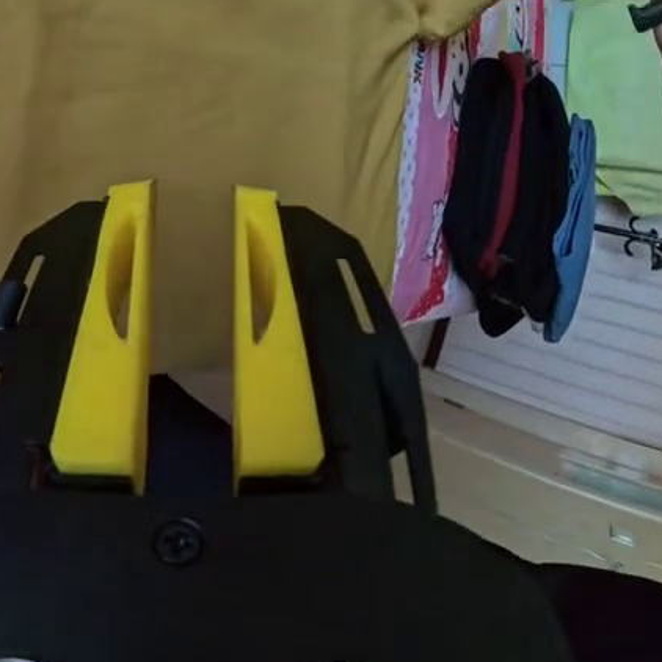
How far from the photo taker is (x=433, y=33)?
0.425 metres

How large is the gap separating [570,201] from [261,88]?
0.587 meters

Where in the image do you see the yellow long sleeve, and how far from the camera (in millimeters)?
[145, 27], 165 millimeters

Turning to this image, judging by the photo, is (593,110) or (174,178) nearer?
(174,178)

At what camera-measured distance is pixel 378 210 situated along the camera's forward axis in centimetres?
44.7

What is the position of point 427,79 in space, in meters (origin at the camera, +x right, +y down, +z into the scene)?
(0.136, -0.297, 0.492)

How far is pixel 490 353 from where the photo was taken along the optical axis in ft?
8.987

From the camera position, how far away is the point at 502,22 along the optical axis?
684 millimetres

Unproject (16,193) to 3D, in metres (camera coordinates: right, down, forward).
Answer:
(-0.129, -0.052, 0.145)

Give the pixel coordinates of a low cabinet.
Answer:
[601,482]

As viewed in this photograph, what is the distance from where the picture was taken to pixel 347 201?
1.255 feet

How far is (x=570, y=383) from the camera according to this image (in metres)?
2.580

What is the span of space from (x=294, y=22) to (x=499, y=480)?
2.001 metres

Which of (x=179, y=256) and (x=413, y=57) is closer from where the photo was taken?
(x=179, y=256)

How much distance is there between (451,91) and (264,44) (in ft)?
1.352

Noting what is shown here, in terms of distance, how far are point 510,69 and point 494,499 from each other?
63.16 inches

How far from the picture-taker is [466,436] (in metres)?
2.219

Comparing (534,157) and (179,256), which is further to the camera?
(534,157)

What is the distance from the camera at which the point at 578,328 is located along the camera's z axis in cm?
247.0
